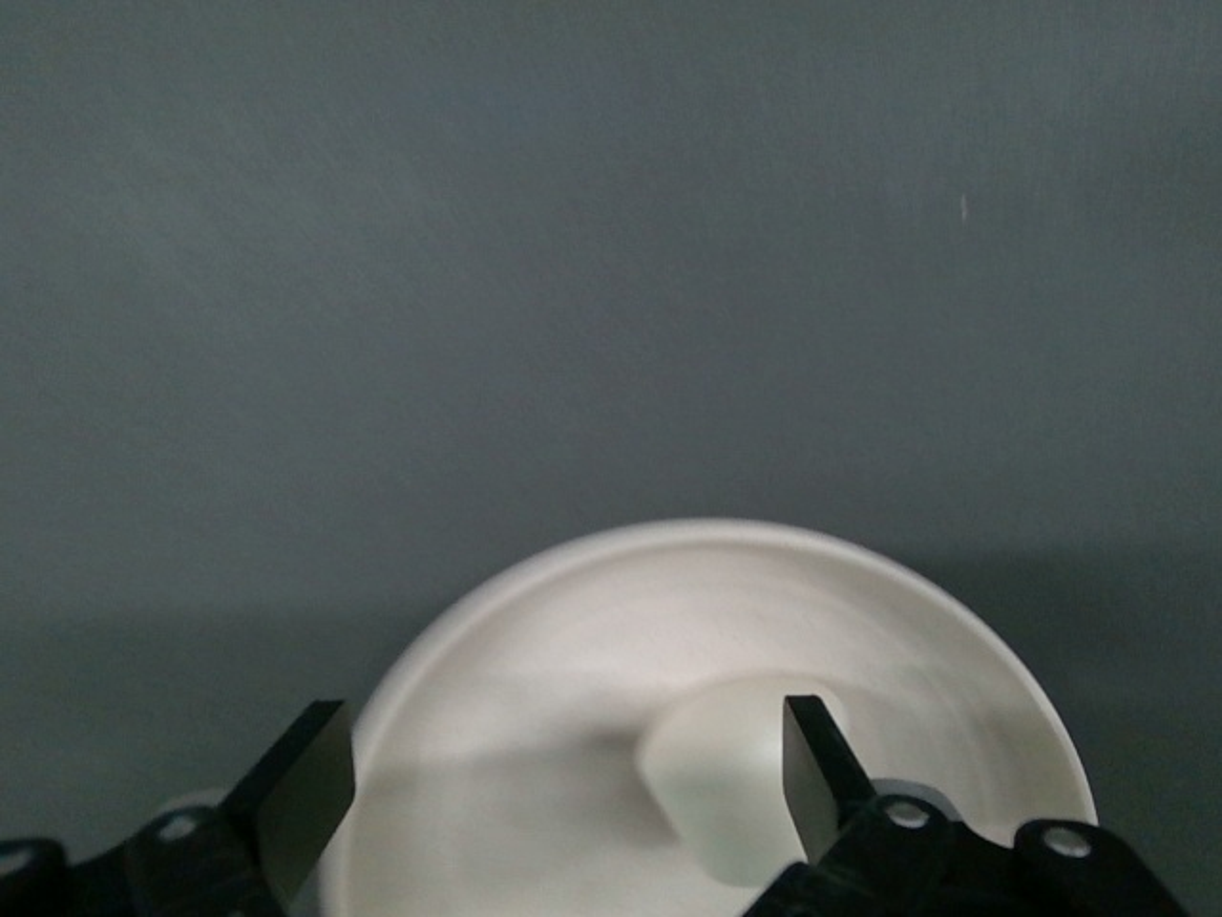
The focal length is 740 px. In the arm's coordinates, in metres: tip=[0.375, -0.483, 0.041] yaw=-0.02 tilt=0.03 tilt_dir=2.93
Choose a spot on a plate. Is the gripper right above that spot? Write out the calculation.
Plate: pixel (552, 669)
Where the gripper would land: (584, 678)
Offset right in the image ≈ -0.008 m
Offset up in the image ≈ 0.004 m
Image right, in the arm's axes = (cos(yaw), sin(yaw)) = (cos(-0.02), sin(-0.02)) = (1.000, -0.020)
Image up, in the arm's axes = (-sin(yaw), cos(yaw)) = (0.020, 1.000)
Move = offset right × image right + offset up × image up = -0.008 × (1.000, -0.020) + 0.004 × (0.020, 1.000) = (-0.008, 0.004) m
Goal = tip + move = (0.375, -0.483) + (-0.008, 0.004) = (0.367, -0.479) m
Length of the move = √((-0.008)² + 0.004²) = 0.009 m
Lined up (within 0.02 m)? 0.009 < 0.02, so yes
